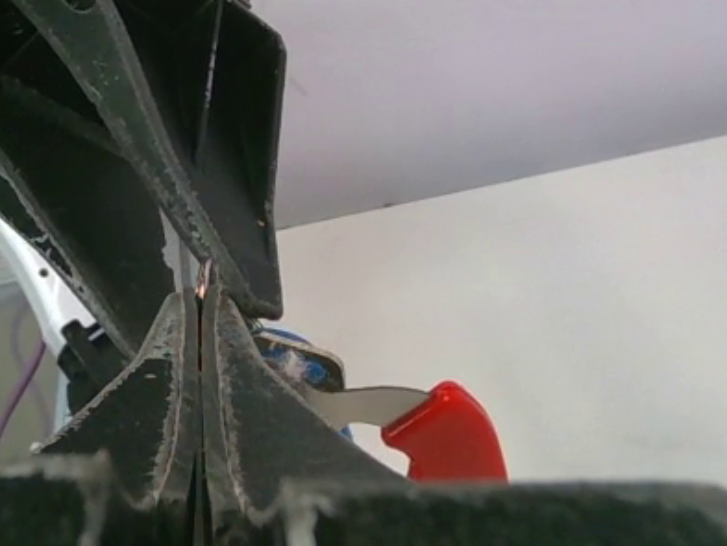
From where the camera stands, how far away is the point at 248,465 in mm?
76

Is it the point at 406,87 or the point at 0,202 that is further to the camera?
the point at 406,87

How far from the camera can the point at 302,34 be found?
71.6cm

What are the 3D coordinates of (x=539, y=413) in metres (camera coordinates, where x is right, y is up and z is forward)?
(0.116, -0.095, 0.585)

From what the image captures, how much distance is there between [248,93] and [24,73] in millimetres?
58

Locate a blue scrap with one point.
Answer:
[309,367]

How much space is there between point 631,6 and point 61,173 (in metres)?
0.710

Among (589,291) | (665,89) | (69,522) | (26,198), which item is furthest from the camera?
(665,89)

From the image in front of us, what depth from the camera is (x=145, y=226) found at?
200 millimetres

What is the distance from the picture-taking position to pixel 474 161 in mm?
847

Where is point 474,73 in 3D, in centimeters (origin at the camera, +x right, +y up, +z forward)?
(10.2, 19.1, 78.4)

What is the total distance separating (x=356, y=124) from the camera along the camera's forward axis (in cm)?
78.7

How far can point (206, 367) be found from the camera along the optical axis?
106 millimetres

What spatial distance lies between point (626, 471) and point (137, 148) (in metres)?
0.461

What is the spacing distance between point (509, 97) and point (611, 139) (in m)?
0.130

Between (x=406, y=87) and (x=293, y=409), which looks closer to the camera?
(x=293, y=409)

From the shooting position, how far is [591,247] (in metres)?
0.712

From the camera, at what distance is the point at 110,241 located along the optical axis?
18.5 cm
